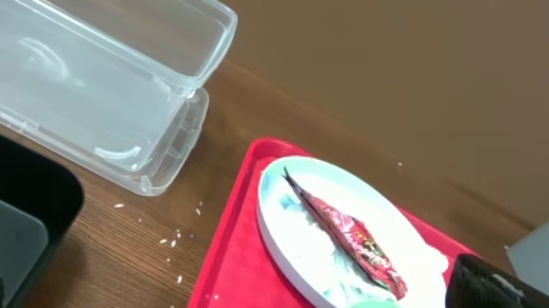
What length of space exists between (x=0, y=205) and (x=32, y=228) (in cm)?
2.4

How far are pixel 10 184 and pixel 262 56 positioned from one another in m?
0.401

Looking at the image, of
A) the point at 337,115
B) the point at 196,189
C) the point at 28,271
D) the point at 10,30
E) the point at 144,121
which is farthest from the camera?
the point at 337,115

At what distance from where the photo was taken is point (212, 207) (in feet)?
1.239

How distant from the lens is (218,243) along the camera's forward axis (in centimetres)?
34.1

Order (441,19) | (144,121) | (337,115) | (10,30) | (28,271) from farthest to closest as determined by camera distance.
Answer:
1. (337,115)
2. (441,19)
3. (144,121)
4. (10,30)
5. (28,271)

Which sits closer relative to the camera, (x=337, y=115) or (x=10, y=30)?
(x=10, y=30)

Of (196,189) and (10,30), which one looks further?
(196,189)

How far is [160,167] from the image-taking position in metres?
0.369

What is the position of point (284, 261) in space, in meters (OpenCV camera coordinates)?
(0.006, 0.077, 0.347)

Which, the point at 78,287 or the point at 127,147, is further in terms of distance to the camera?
the point at 127,147

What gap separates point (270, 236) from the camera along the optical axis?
0.357 metres

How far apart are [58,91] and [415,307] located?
326mm

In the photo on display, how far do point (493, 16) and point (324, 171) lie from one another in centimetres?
28.8

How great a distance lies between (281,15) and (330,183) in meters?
0.235

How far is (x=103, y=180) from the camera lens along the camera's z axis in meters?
0.335

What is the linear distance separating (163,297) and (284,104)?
1.149ft

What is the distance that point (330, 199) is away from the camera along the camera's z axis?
1.514 ft

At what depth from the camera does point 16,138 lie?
317 mm

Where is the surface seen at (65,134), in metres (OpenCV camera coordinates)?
(-0.154, -0.014, 0.331)

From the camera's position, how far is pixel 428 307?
407 millimetres

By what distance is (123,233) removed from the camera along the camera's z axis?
31.1cm

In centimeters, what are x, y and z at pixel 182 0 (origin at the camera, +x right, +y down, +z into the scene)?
(-8.8, -14.6, 42.8)
